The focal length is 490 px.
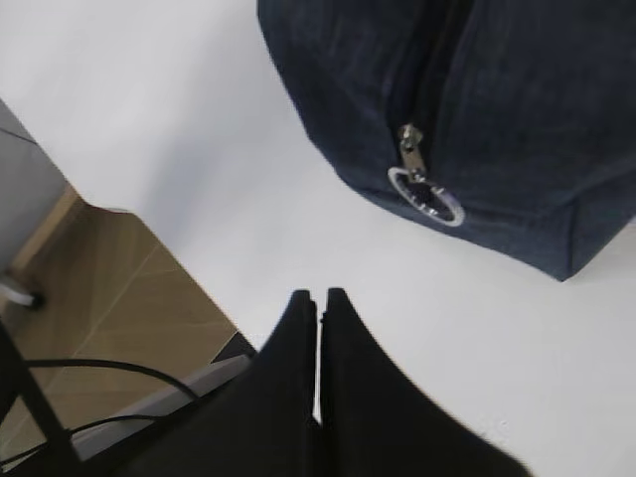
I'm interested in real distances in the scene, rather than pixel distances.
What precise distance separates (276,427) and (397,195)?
0.14 meters

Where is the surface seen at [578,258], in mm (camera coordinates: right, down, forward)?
(117, 17, 222)

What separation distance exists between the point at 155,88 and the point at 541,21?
0.38 metres

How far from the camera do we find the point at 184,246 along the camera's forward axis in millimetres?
368

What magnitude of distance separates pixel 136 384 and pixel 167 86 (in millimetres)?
1145

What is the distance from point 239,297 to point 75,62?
332 millimetres

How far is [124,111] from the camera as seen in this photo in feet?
1.45

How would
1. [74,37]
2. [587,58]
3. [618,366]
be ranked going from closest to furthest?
1. [587,58]
2. [618,366]
3. [74,37]

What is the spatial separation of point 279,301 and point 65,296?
1.49m

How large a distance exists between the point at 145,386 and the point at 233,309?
45.36 inches

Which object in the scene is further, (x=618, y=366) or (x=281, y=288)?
(x=281, y=288)

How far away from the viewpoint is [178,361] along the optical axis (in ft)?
4.28

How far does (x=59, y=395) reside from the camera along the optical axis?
4.844 ft

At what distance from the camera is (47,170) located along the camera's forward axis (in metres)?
1.51

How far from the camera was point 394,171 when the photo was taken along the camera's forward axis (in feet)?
0.56

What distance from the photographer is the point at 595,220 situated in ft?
0.59

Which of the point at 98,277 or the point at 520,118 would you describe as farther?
the point at 98,277

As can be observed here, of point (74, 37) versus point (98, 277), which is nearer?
point (74, 37)

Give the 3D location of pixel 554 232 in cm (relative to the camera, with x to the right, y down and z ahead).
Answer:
(9.1, 0.4, 19.0)

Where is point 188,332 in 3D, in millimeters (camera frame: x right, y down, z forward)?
(-355, 301, 1318)

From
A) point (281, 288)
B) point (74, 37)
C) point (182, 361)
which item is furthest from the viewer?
point (182, 361)

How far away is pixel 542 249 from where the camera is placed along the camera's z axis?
0.21m

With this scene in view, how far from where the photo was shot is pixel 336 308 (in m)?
0.11
